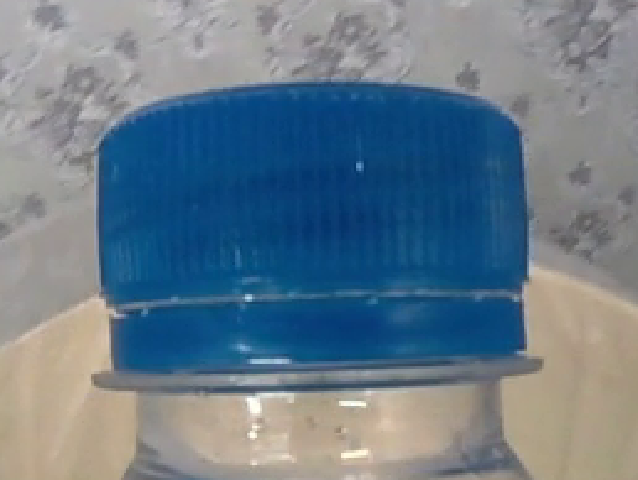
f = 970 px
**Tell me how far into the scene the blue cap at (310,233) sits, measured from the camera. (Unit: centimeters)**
7.6

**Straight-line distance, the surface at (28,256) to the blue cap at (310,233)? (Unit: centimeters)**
24.3

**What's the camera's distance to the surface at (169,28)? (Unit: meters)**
0.415

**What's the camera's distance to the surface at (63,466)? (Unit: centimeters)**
32.1

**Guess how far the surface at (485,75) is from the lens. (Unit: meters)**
0.456

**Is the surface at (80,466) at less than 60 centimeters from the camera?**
Yes

